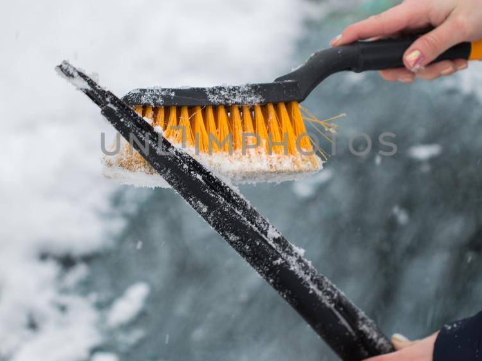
Before I go further, how long is the black rubber grip at <394, 53>?
1. 58 mm 2. 187 mm 3. 104 mm
=> 3. 104 mm
what depth is the brush handle at <360, 60> at
1. 1061 mm 2. 749 mm
=> 2. 749 mm
Report the longest visible dimension of the brush handle at <360, 60>.
1. 159 mm 2. 698 mm 3. 334 mm
=> 1. 159 mm
